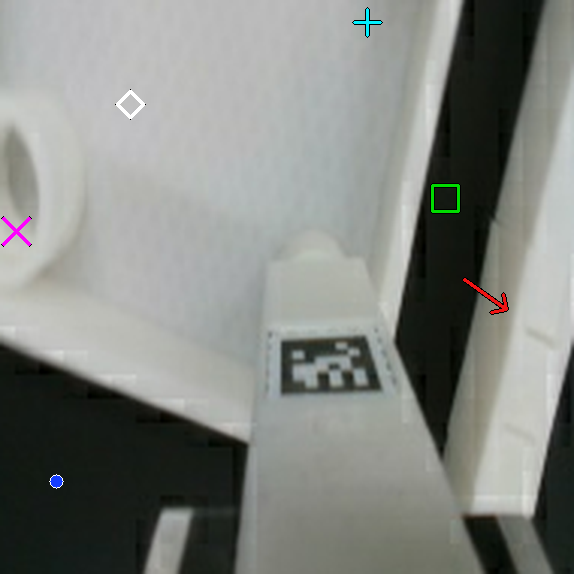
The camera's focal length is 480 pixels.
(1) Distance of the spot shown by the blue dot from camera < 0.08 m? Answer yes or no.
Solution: No
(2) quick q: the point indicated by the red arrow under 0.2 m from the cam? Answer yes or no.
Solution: Yes
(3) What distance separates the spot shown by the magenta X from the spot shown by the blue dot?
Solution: 0.059 m
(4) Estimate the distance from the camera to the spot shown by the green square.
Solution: 0.178 m
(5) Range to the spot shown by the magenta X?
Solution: 0.174 m
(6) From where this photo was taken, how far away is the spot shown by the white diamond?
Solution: 0.175 m
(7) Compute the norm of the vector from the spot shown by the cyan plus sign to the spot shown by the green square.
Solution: 0.047 m
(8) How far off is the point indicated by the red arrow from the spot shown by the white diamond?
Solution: 0.138 m
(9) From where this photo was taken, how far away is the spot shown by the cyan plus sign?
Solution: 0.170 m
